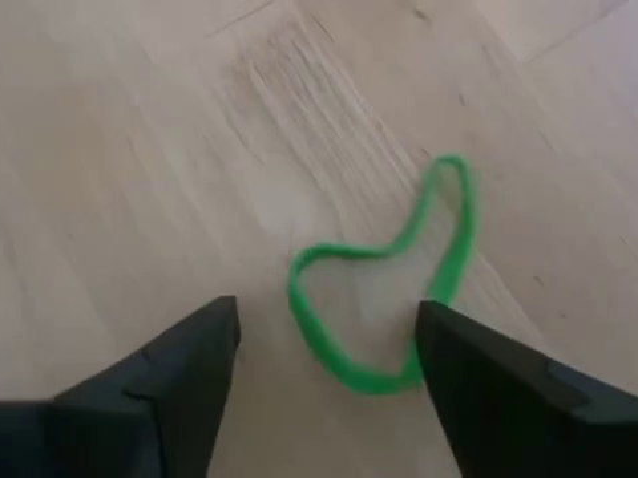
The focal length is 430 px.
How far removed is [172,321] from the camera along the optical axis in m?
0.105

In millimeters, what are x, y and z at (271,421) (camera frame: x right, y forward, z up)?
(-12, 103, -44)

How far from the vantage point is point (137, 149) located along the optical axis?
114mm

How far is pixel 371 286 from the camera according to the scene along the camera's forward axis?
0.112m

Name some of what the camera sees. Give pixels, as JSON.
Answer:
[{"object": "green band", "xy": [386, 295]}]

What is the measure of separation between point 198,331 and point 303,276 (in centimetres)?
3.7

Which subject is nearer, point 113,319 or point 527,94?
point 113,319

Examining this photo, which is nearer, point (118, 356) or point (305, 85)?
point (118, 356)

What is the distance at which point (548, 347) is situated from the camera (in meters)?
0.114

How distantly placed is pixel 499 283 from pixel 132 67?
0.385ft

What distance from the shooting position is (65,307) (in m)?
0.103

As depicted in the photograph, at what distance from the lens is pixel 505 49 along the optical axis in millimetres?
133

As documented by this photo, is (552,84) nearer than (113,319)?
No

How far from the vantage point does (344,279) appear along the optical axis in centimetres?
11.2

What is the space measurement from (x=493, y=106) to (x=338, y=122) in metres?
0.046

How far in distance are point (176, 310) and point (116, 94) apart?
63 millimetres

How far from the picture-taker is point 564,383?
0.068 m

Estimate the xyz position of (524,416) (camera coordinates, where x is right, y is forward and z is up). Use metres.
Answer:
(0.032, 0.068, -0.027)
